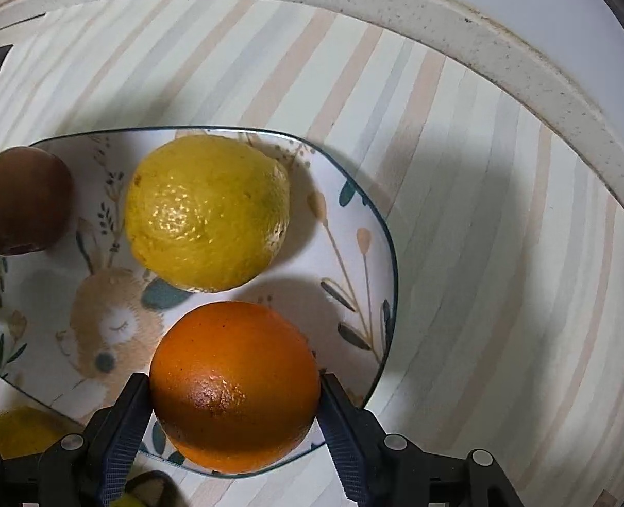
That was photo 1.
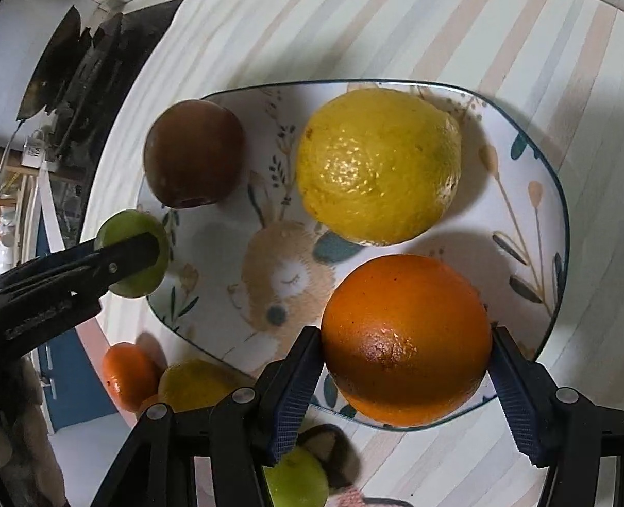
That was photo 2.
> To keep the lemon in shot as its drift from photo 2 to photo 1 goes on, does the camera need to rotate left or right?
left
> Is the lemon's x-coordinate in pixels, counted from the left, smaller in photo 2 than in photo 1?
no
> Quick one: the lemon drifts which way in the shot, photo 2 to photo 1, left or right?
left
